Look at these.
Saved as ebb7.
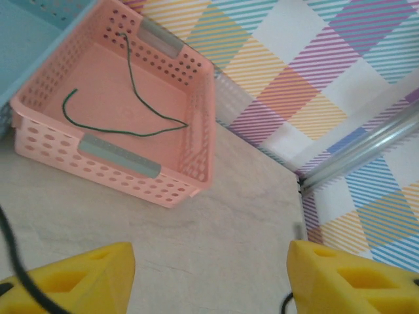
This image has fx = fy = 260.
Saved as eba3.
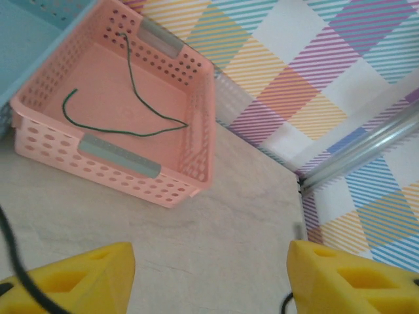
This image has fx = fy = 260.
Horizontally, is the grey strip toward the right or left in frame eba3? left
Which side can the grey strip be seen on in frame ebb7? left
